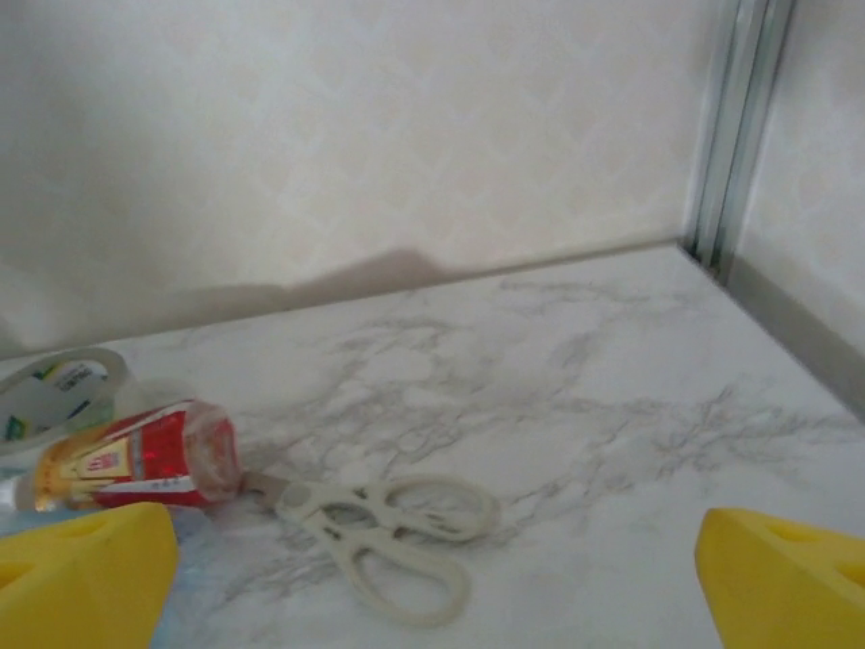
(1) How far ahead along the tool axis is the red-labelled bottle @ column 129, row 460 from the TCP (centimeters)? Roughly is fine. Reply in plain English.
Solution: 15 cm or so.
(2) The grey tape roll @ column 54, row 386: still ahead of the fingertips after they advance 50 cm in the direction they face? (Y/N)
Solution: N
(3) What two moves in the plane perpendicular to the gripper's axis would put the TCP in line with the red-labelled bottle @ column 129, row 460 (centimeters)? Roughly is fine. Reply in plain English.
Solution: Shift 16 cm left and 11 cm down.
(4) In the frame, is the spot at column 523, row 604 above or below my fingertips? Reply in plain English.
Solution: In the frame, the spot at column 523, row 604 is below the fingertips.
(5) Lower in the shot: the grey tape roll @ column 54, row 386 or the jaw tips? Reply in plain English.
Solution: The jaw tips are lower in the shot.
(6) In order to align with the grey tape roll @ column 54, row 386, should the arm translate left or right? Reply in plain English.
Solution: Easy: left.
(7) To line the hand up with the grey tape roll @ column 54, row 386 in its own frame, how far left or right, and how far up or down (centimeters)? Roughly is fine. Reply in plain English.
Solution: Go 28 cm left and 13 cm down.
